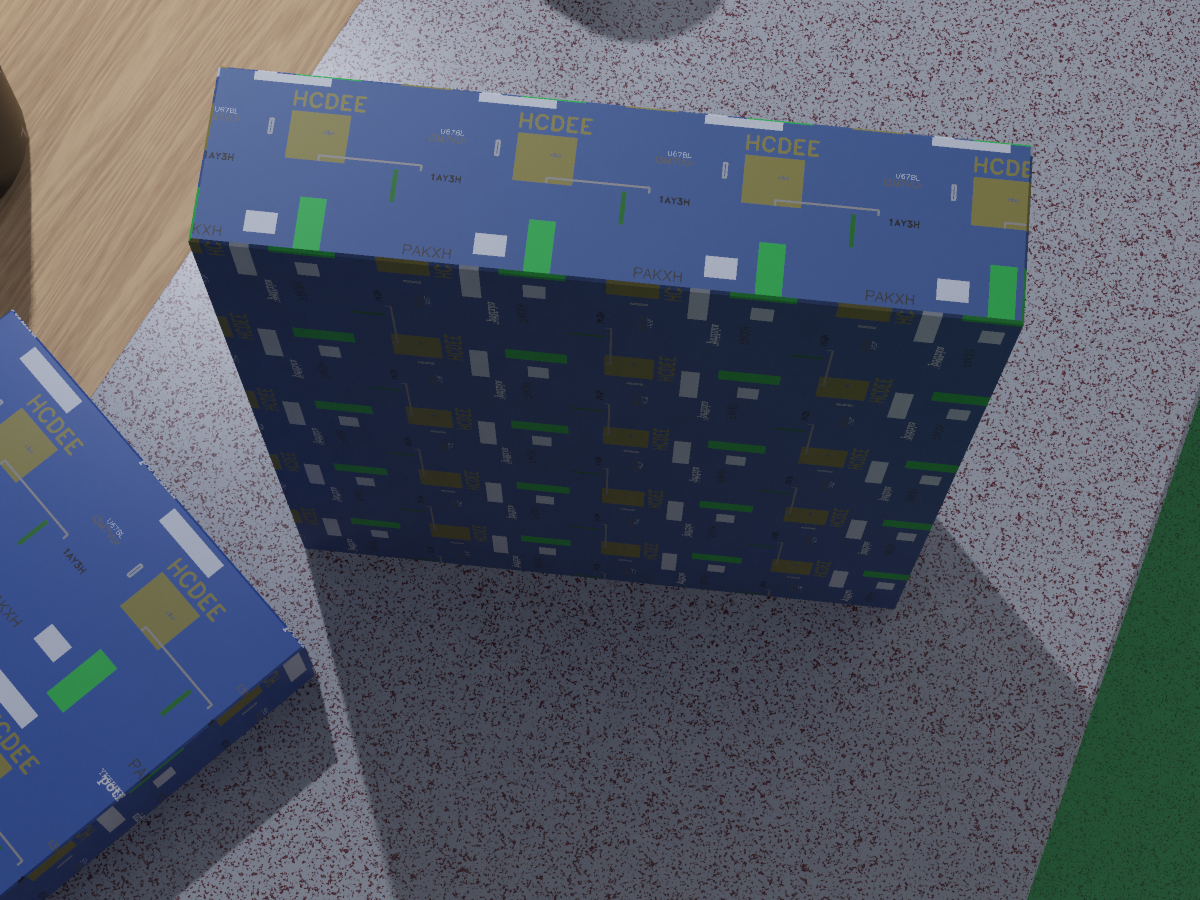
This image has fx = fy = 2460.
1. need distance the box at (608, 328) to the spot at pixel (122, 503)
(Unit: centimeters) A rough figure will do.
27
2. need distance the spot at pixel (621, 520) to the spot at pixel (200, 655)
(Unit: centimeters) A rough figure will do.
16
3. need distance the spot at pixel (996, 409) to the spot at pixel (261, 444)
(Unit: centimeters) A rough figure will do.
28
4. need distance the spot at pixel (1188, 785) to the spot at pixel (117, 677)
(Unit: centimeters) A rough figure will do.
88
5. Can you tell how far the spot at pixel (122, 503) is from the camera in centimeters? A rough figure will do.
88
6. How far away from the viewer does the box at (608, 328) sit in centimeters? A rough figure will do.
68
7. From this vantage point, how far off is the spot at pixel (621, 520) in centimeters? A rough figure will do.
84
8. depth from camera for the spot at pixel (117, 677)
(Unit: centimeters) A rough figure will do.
86
